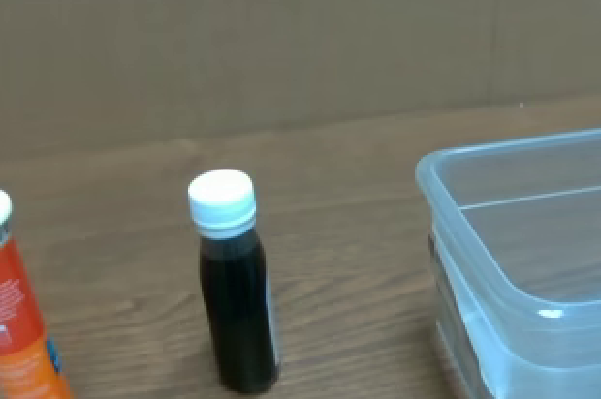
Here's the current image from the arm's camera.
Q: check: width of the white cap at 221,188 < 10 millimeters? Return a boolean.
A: false
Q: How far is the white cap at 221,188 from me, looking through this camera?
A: 280 millimeters
